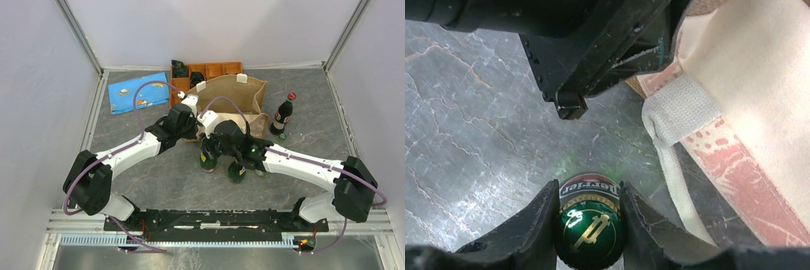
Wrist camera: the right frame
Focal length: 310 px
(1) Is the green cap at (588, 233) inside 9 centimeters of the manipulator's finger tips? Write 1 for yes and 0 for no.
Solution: 1
